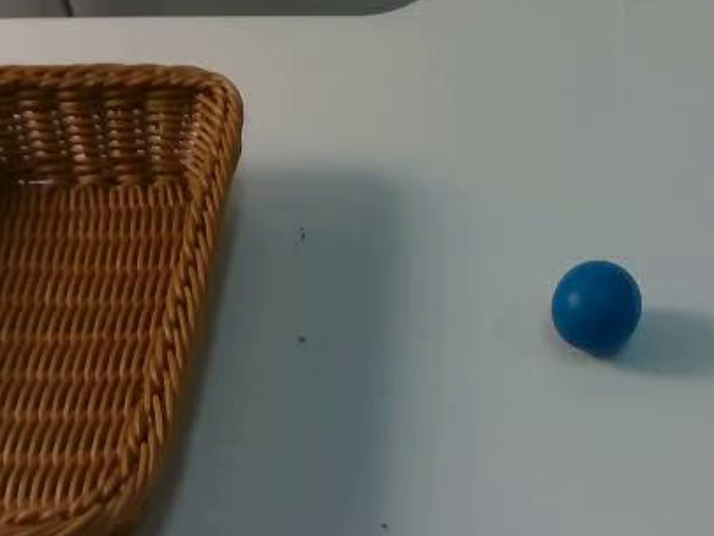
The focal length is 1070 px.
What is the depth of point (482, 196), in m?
0.577
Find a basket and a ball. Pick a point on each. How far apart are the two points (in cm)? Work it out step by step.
Basket: at (44, 298), depth ≈ 52.8 cm
Ball: at (598, 307), depth ≈ 48.5 cm
Difference in the image plane ≈ 26.5 cm
Depth difference = 52.8 − 48.5 = 4.3 cm
Straight-line distance = √(difference in the image plane² + depth difference²) = √(26.5² + 4.3²) = 26.8 cm
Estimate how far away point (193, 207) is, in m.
0.492
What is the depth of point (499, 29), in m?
0.679
